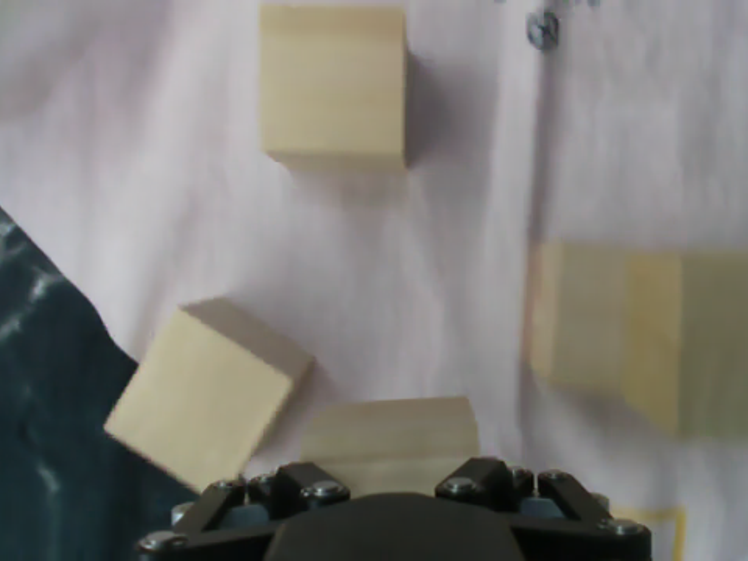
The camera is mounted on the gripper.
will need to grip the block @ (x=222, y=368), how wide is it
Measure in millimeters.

60 mm.

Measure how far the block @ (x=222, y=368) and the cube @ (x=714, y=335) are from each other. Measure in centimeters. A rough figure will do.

19 cm.

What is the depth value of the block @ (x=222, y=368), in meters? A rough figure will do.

0.29 m.

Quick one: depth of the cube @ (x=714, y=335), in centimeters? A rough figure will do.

23 cm.

